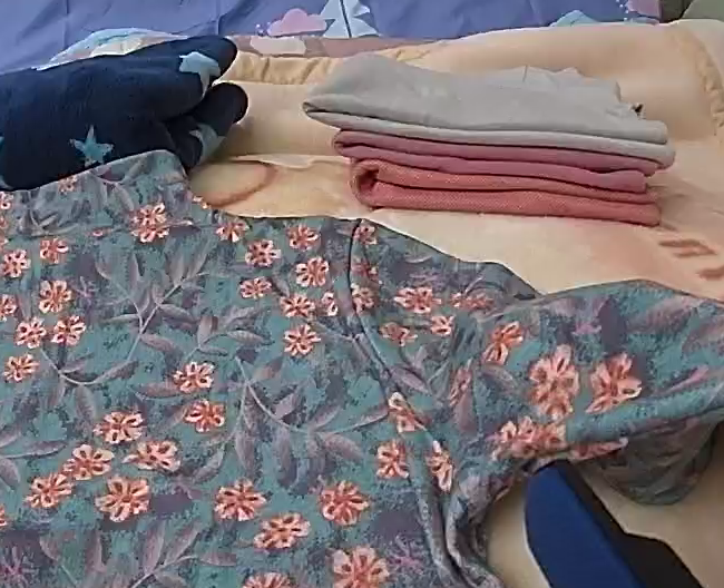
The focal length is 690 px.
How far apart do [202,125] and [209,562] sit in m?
0.350

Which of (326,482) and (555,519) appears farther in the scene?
(326,482)

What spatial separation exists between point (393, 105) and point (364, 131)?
2.6 cm

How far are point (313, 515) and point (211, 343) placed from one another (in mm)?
109

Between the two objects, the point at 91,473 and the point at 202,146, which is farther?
the point at 202,146

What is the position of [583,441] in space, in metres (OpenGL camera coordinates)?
(0.063, -0.041, -0.183)

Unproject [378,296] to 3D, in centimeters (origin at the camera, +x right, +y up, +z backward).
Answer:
(0.7, -0.1, -31.5)

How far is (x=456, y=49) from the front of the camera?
679 mm

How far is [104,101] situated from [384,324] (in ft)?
0.748

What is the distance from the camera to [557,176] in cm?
38.8

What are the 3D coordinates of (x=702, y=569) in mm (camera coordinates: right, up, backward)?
(125, -96, -208)

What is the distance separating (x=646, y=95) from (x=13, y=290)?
608mm

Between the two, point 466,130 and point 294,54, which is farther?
point 294,54

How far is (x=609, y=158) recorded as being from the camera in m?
0.382

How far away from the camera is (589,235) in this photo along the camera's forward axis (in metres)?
0.373

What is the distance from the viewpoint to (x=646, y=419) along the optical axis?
0.169 m

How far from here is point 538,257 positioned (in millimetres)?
354

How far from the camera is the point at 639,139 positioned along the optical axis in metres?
0.381

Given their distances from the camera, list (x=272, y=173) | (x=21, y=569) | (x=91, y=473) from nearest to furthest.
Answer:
(x=21, y=569) < (x=91, y=473) < (x=272, y=173)

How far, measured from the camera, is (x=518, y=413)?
0.216 meters

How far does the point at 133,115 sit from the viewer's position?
386 millimetres

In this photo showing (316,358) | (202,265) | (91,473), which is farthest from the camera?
(202,265)

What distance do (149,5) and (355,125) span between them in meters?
0.736
